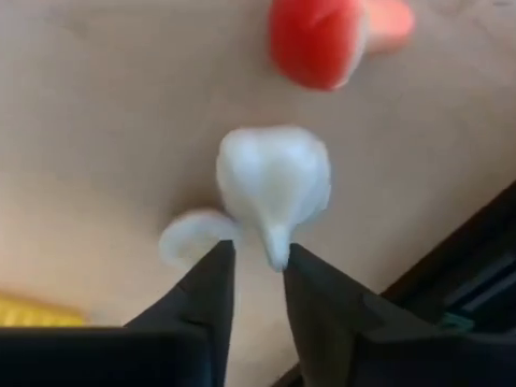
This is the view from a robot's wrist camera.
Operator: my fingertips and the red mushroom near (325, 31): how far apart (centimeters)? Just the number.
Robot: 6.5
